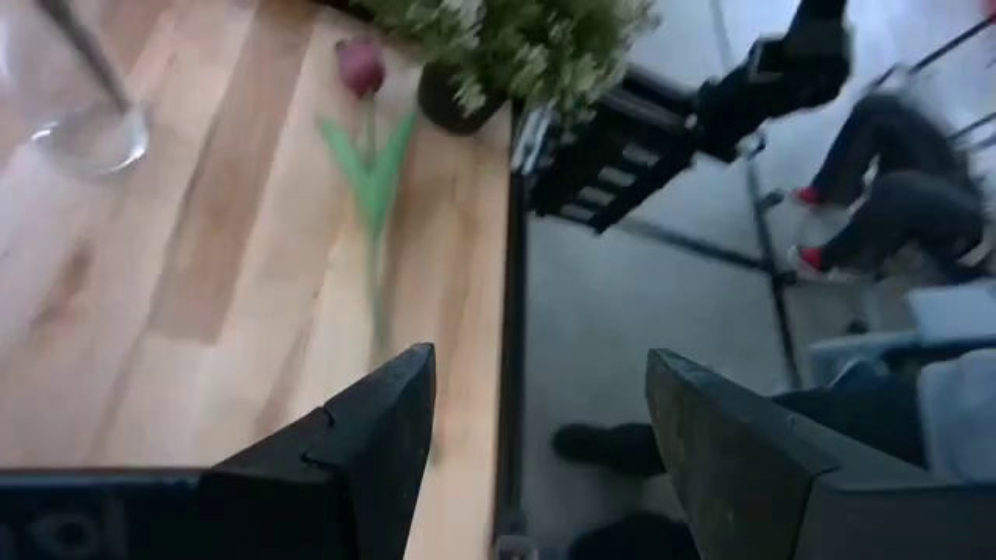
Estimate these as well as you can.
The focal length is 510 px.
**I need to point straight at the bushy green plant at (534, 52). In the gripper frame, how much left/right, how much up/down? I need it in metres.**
0.009 m right and 0.083 m up

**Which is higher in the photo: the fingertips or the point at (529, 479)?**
the fingertips

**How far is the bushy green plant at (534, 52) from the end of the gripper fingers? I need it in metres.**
0.243 m

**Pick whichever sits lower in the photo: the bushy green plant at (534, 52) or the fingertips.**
the fingertips

